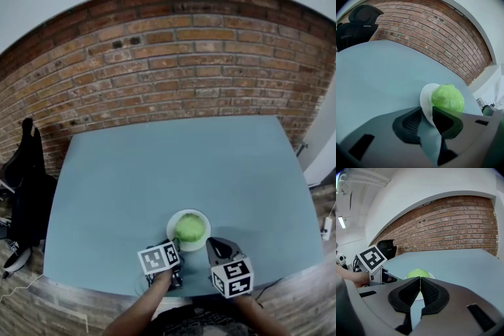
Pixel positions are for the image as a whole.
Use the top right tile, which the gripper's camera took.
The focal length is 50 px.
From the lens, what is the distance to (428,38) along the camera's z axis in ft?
1.32

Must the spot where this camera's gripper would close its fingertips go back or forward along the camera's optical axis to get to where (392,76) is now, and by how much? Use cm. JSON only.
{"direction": "forward", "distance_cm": 3.0}

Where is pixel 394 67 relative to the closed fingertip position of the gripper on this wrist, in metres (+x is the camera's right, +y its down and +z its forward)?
(-0.117, -0.110, 0.059)

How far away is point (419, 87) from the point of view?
150mm

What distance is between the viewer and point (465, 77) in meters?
0.61

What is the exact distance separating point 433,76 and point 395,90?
0.18 m

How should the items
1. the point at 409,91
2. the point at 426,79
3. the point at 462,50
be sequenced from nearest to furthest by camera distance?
the point at 409,91
the point at 426,79
the point at 462,50

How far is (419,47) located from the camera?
479 millimetres

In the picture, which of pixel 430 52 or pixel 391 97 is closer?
pixel 391 97

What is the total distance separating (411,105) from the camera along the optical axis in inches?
4.16

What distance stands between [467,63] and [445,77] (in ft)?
1.81

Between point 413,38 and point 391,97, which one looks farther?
point 413,38

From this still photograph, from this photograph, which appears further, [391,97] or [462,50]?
[462,50]

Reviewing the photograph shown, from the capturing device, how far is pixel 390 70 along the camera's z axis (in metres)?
0.15

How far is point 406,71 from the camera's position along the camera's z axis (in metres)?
0.18

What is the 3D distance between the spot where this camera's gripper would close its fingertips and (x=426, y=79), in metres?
0.11

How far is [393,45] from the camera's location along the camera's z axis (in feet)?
1.13

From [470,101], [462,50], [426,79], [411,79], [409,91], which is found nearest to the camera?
[409,91]

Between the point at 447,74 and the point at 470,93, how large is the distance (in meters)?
0.32

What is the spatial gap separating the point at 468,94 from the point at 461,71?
0.44m

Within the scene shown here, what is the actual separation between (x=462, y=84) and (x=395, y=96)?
1.908ft

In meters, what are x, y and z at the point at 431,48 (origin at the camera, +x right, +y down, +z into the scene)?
(0.115, -0.394, 0.468)

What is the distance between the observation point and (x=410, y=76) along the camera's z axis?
0.17 metres

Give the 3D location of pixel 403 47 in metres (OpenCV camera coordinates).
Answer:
(-0.159, -0.315, 0.378)

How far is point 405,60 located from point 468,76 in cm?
94.7

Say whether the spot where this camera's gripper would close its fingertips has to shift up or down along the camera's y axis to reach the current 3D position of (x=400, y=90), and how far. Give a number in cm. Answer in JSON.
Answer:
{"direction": "up", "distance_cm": 3.6}

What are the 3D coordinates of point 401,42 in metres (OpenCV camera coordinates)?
(-0.224, -0.467, 0.462)
